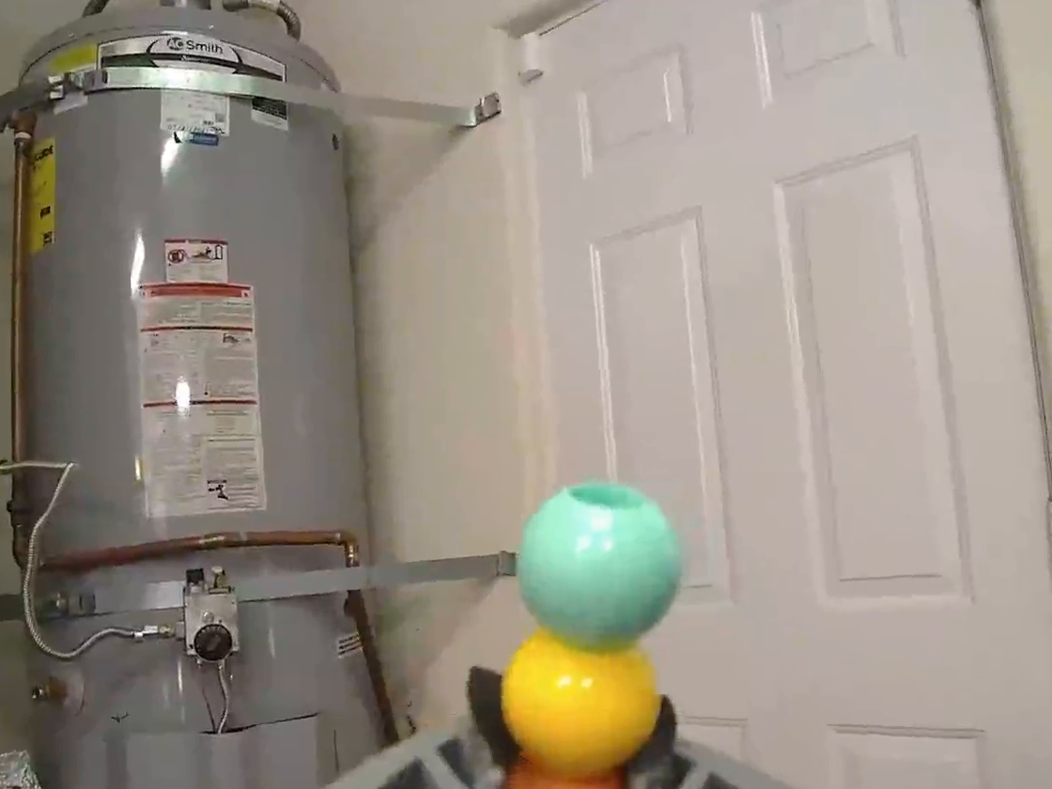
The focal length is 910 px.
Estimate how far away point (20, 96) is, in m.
1.47
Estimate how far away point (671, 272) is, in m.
1.48
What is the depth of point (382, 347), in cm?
185.5
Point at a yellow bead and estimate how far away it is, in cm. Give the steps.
Pixel: (577, 706)
Opposite edges: (502, 694), (654, 721)
Size in the image = √((654 - 502)² + (721 - 694)²) = 154 px
Physical size ≈ 1.6 cm
Depth = focal length · physical size / size in the image = 910 · 1.6 / 154 = 9.5 cm
